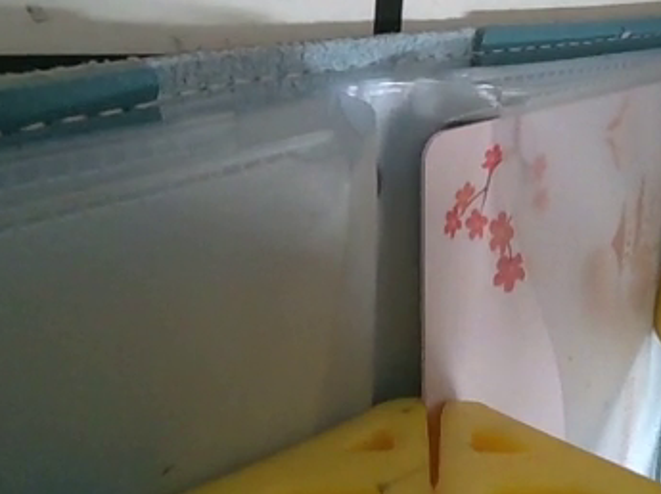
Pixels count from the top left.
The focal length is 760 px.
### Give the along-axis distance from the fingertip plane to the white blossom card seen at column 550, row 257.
0.02 m

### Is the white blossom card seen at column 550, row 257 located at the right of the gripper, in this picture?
yep

